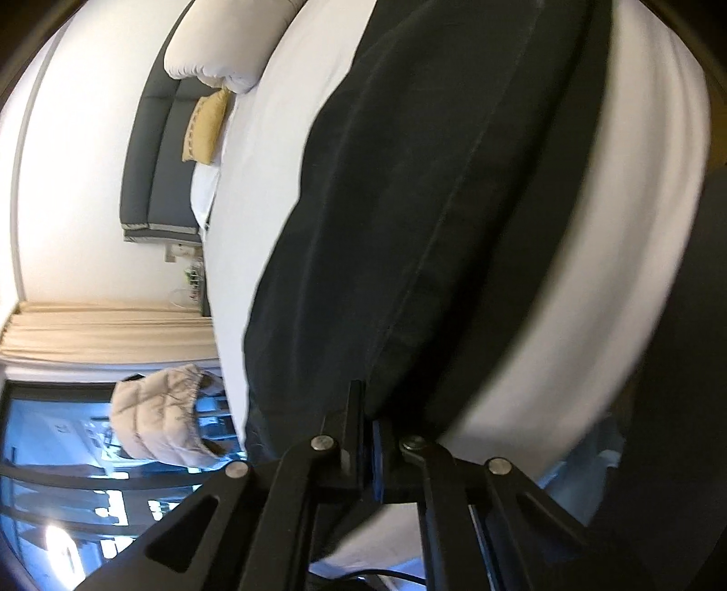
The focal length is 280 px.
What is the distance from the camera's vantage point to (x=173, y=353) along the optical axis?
60.44 inches

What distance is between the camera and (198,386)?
1.214m

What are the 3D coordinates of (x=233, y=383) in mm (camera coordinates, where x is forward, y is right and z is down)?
(593, -311, 159)

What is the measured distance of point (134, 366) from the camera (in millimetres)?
1333

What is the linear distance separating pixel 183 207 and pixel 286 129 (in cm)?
169.5

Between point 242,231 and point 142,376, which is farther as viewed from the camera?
point 142,376

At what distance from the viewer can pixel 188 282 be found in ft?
6.457

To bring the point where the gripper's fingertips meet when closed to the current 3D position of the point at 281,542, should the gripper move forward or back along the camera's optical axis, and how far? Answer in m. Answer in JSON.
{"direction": "back", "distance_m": 0.087}

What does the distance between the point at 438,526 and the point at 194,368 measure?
1463mm

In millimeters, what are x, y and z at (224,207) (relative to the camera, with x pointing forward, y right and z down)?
(772, -454, -349)

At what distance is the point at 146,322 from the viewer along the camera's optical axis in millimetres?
1572

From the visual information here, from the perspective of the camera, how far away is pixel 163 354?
4.902ft

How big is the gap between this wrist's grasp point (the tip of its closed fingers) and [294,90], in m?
0.430

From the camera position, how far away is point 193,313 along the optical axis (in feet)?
6.132

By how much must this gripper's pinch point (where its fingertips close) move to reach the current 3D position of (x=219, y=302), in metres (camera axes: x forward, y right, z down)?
(0.624, -0.437, -0.075)

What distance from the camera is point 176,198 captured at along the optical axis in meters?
1.438

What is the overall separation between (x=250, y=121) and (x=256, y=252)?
1.671 feet

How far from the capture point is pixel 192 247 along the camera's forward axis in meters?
1.775

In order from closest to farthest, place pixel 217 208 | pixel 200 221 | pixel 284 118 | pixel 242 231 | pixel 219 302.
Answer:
pixel 284 118 < pixel 242 231 < pixel 219 302 < pixel 217 208 < pixel 200 221

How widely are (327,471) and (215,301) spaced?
3.089ft

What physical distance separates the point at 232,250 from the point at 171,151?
1.463m

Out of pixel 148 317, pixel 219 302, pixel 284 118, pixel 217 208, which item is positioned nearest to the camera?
pixel 284 118

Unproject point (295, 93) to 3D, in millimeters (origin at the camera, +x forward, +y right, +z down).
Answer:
(302, -102, -323)

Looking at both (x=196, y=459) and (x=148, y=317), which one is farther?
(x=148, y=317)

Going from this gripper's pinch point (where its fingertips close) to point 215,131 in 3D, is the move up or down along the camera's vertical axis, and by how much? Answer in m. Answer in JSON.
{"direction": "up", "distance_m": 0.944}

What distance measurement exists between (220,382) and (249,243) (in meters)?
1.193
